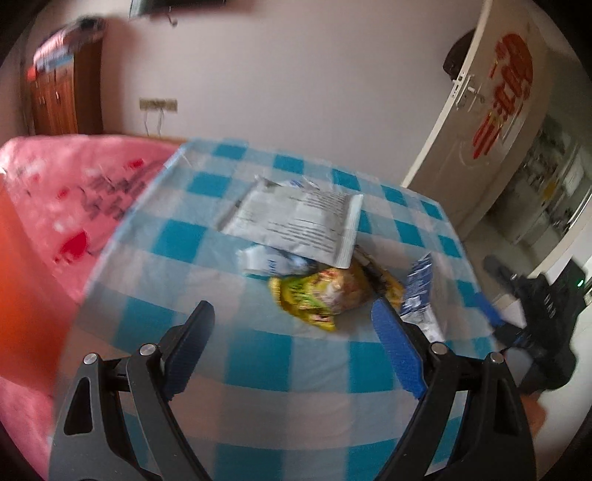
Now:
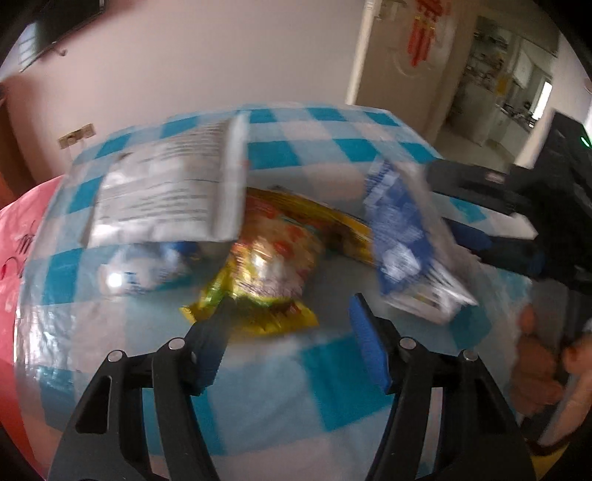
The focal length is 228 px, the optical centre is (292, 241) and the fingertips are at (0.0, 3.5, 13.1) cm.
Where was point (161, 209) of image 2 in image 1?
[306, 236]
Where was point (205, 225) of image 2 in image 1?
[331, 256]
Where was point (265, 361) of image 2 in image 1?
[329, 341]
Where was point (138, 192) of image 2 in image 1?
[286, 217]
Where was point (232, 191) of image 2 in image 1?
[348, 244]
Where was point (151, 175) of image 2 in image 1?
[298, 211]
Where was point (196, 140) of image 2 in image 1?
[331, 203]
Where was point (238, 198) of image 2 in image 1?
[350, 249]
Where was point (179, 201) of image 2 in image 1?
[318, 237]
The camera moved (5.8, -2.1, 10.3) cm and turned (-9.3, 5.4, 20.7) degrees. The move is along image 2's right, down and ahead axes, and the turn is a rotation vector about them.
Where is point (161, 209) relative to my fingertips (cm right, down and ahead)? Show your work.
Match in image 1: (306, 236)
Lens distortion: too large to triangulate
Depth ≈ 11.3 cm
Right of the camera ≈ -7.4 cm
Down from the camera ≈ -1.8 cm
From the fingertips = (right, down, depth) - fingertips = (-7.4, -1.8, 11.3) - (0.0, 3.5, 13.1) = (-7.4, -5.3, -1.8) cm
Is that point where the fingertips would close? no
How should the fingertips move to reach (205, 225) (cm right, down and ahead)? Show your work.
Match in image 1: (331, 256)
Lens distortion: small
Without the rotation = (331, 256) rotated by (9.3, -5.4, -20.7) degrees = (306, 209)
Shift in x = 306 - 205 = 101 px
Pixels from centre = 306 - 292 = 14 px
Depth = (focal length · move right - pixels from centre · move ahead) / shift = (228 · 5.8 - 14 · 10.3) / 101 = (1322.4 - 144.2) / 101 = 1178.2 / 101 = 11.7 cm
Right of the camera ≈ -4.7 cm
Down from the camera ≈ -0.9 cm
From the fingertips = (right, down, depth) - fingertips = (-4.7, -0.9, 11.7) - (0.0, 3.5, 13.1) = (-4.7, -4.4, -1.4) cm
Is that point where the fingertips would close? no
